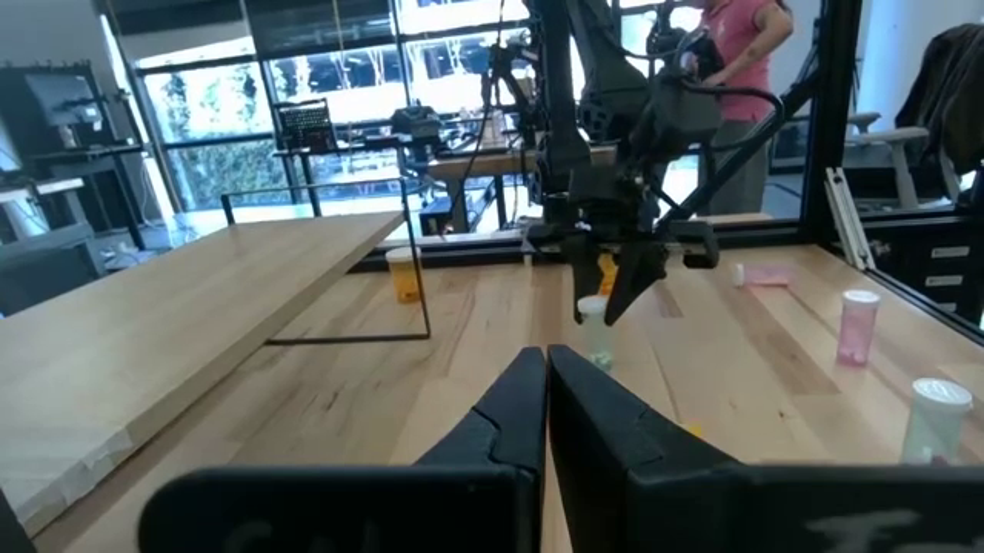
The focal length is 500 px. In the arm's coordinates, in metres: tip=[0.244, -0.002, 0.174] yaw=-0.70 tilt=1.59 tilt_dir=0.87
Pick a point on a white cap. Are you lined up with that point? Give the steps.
White cap: pixel (941, 394)
Going straight down, the gripper lands: below the image
Gap right in the image ≈ 0.239 m
Gap up in the image ≈ 0.156 m
Image right, in the arm's axes = (cos(yaw), sin(yaw)) = (cos(-0.70), sin(-0.70)) = (0.765, -0.644)
Image up, in the arm's axes = (-sin(yaw), cos(yaw)) = (0.644, 0.765)
Move = gap right * image right + gap up * image up = 0.239 * (0.765, -0.644) + 0.156 * (0.644, 0.765) = (0.283, -0.035) m
New position = tip + move = (0.244, -0.002) + (0.283, -0.035) = (0.527, -0.037) m
Distance to move = sqrt(0.283^2 + (-0.035)^2) = 0.285 m
Lined up (within 0.02 m)? 0.285 >= 0.02, so no
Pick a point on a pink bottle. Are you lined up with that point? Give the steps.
Pink bottle: pixel (858, 314)
Going straight down, the gripper lands: below the image
Gap right in the image ≈ 0.279 m
Gap up in the image ≈ 0.285 m
Image right, in the arm's axes = (cos(yaw), sin(yaw)) = (cos(-0.70), sin(-0.70)) = (0.765, -0.644)
Image up, in the arm's axes = (-sin(yaw), cos(yaw)) = (0.644, 0.765)
Move = gap right * image right + gap up * image up = 0.279 * (0.765, -0.644) + 0.285 * (0.644, 0.765) = (0.397, 0.038) m
New position = tip + move = (0.244, -0.002) + (0.397, 0.038) = (0.641, 0.036) m
Distance to move = sqrt(0.397^2 + 0.038^2) = 0.399 m
Lined up (within 0.02 m)? 0.399 >= 0.02, so no
